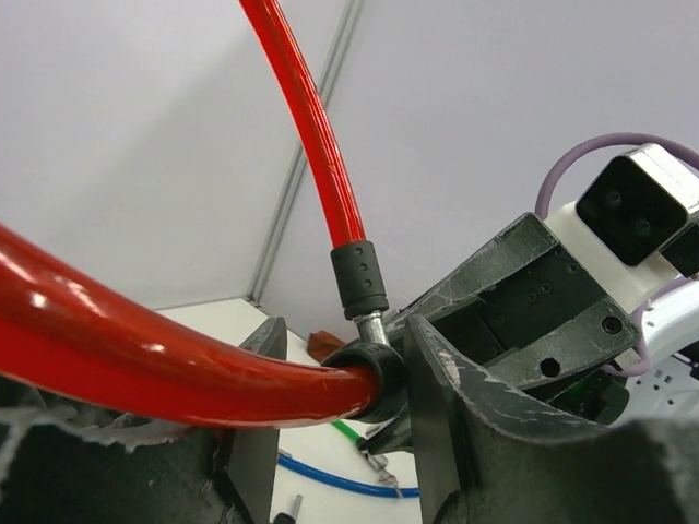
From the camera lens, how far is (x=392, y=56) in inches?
38.01

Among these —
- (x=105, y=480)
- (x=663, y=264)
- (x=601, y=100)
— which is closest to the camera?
(x=105, y=480)

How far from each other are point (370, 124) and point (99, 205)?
1.795 ft

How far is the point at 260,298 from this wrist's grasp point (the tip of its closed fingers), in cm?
105.2

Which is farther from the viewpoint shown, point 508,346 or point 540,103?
point 540,103

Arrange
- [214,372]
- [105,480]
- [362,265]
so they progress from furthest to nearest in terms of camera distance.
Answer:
[362,265] → [214,372] → [105,480]

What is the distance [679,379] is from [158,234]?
2.643 ft

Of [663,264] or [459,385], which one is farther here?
[663,264]

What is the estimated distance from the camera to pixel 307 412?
0.300 feet

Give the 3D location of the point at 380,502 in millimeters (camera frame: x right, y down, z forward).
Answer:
(42, 323, 629)

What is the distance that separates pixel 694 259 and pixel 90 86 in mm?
729

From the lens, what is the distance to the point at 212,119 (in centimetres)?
84.9

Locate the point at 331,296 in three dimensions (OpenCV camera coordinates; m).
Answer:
(-0.041, 0.078, 1.072)

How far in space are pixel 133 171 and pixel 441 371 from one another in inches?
30.99

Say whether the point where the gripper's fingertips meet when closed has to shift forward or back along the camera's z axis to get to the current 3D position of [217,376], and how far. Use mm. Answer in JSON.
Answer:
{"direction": "back", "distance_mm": 80}

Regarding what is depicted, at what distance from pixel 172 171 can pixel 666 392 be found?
2.571ft

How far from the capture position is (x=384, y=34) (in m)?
0.97

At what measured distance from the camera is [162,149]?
0.79 m

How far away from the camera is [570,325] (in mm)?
196

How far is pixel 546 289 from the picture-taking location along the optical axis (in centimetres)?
21.3

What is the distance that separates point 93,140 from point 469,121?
2.116ft

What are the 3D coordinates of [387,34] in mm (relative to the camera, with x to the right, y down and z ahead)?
(77, -469, 968)

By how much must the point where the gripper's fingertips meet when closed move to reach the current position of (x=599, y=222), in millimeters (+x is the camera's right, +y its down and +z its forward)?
(118, -38, 69)

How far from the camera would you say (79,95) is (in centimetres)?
65.0

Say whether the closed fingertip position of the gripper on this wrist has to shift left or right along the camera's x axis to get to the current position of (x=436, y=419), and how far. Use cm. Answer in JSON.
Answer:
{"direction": "right", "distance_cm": 1.8}

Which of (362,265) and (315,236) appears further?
(315,236)

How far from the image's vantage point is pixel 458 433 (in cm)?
7.4
